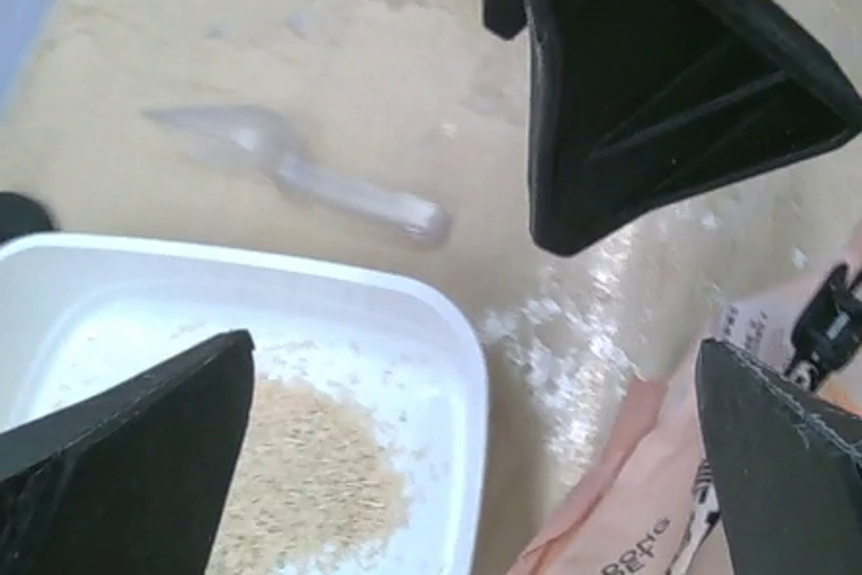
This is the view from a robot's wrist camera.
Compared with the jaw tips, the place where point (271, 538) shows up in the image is lower.
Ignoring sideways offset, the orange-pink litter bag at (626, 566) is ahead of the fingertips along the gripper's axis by 1.3 cm.
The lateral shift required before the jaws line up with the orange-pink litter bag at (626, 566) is 4.9 cm right.
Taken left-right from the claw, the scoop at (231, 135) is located 18.8 cm left.
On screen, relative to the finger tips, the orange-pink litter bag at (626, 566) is lower.
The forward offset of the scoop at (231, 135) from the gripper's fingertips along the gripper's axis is 32.4 cm.
